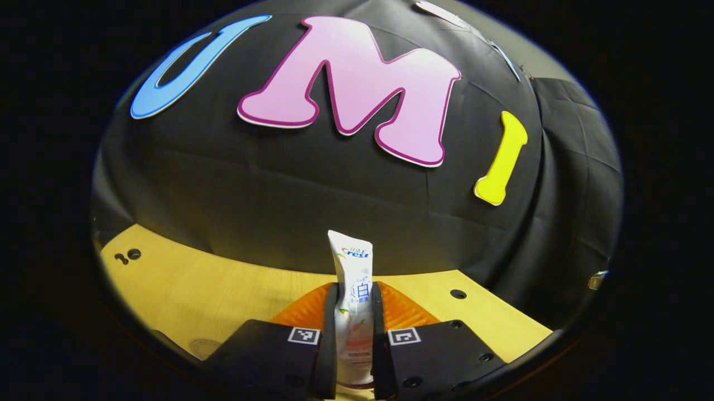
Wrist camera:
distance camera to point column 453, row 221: 38.0 cm
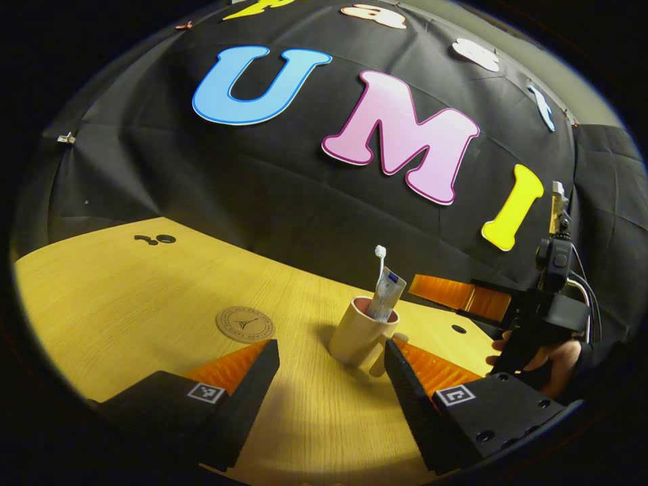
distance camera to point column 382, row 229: 50.6 cm
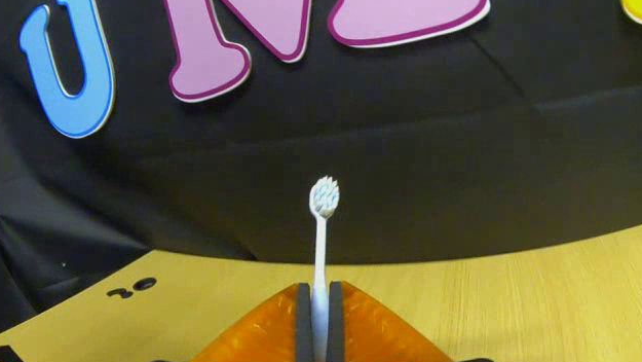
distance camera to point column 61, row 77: 41.4 cm
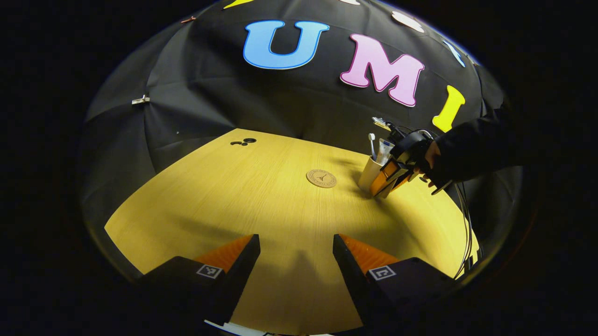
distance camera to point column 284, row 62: 40.2 cm
